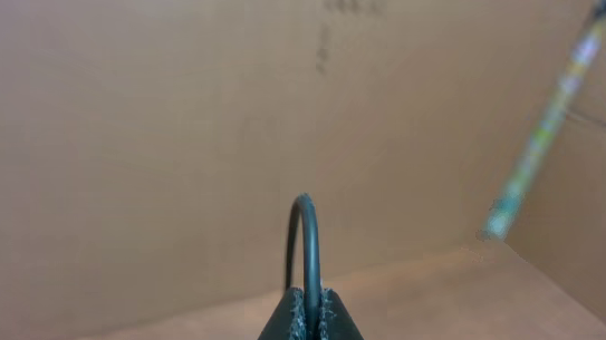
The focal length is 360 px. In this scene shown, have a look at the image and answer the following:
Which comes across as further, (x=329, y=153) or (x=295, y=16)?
(x=329, y=153)

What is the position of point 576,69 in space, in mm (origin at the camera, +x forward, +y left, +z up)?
(872, -679, 249)

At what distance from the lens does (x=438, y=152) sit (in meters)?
0.84

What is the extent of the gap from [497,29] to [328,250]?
60.2 centimetres

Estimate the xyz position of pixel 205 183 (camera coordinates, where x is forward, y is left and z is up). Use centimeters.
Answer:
(66.1, 17.4, -2.4)

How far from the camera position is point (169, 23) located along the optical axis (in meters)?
0.52

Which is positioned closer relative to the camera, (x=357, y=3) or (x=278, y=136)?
(x=357, y=3)

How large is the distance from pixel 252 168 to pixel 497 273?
755 millimetres

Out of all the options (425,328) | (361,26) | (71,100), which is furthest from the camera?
(425,328)

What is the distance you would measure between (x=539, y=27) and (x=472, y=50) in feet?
0.59

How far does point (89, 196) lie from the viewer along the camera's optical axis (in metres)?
0.59

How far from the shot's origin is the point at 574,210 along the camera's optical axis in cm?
90.2

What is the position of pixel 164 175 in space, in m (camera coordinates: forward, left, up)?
(0.625, 0.235, -0.010)

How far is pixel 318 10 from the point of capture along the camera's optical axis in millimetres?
588

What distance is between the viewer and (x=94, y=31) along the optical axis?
19.65 inches

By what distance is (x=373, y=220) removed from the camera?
2.860 ft

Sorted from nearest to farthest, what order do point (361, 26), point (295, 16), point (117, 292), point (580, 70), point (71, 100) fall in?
1. point (71, 100)
2. point (295, 16)
3. point (361, 26)
4. point (117, 292)
5. point (580, 70)

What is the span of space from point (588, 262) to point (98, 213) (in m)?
1.11

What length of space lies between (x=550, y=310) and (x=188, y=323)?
0.88 metres

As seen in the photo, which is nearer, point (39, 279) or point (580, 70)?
point (39, 279)

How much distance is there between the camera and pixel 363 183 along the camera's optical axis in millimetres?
802

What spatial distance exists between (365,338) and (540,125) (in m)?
0.72

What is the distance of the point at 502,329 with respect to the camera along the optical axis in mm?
814
